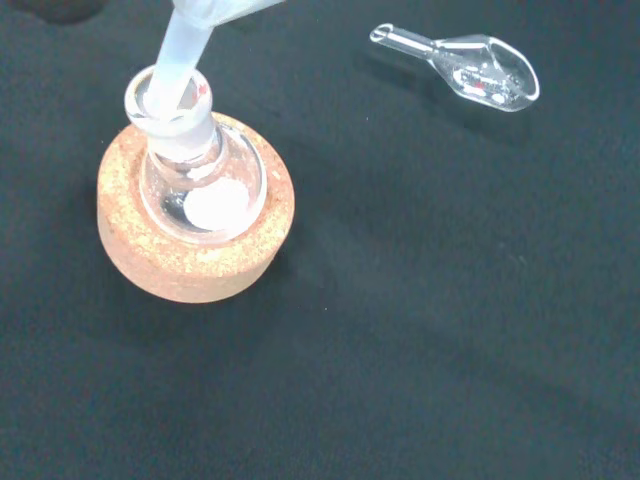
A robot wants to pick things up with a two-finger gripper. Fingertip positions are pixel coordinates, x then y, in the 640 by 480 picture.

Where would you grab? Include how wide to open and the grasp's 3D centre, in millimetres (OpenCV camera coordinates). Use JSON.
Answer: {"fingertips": [[460, 27], [478, 122]], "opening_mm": 71, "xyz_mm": [87, -100, 365]}

